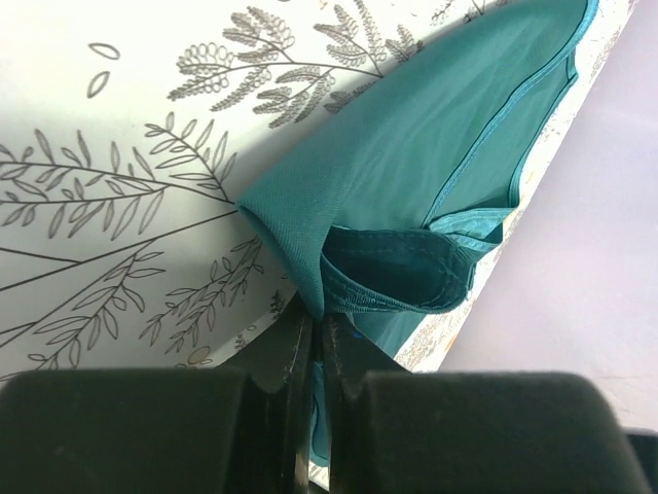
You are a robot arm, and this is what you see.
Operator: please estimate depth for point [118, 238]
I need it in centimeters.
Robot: 8.5 cm.
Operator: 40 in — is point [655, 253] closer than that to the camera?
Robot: Yes.
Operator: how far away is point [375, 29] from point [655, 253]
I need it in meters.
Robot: 0.541 m.
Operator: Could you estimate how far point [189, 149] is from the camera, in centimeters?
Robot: 8.8 cm.
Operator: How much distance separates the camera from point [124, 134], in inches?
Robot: 3.0 in.
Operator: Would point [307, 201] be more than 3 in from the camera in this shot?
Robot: Yes.
